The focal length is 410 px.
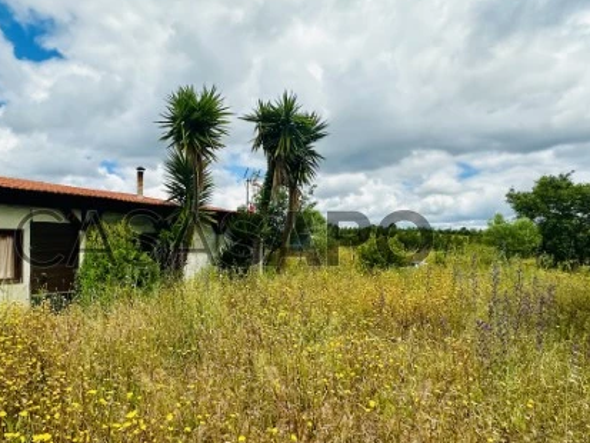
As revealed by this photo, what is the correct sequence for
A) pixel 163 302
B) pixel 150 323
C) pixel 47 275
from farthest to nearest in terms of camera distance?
pixel 47 275
pixel 163 302
pixel 150 323

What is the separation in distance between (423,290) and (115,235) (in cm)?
737

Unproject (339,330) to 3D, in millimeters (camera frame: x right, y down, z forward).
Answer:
(501, 1424, 5320)

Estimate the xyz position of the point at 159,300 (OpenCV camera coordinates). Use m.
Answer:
(-2.40, 1.40, 6.70)

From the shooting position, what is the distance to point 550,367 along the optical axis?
3899 mm

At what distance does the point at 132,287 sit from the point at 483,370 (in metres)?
6.60

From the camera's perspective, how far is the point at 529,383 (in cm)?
359

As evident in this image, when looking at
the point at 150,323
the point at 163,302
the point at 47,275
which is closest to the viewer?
the point at 150,323

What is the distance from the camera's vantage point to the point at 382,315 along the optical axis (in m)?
6.14

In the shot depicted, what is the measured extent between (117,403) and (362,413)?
1790 mm

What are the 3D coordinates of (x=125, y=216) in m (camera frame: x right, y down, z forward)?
(-5.03, -0.11, 11.17)

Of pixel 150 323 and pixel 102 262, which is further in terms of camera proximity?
pixel 102 262

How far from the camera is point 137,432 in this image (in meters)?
2.23

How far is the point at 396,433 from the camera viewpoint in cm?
279

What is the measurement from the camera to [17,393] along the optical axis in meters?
2.69

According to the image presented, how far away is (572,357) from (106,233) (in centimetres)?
951

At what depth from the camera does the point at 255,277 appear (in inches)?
359

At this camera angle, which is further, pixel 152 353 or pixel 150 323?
pixel 150 323

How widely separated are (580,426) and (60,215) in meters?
10.0

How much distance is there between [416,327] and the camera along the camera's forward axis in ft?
18.2

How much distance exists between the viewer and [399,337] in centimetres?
468

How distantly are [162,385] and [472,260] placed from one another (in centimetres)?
878

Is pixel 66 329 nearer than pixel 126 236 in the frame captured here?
Yes
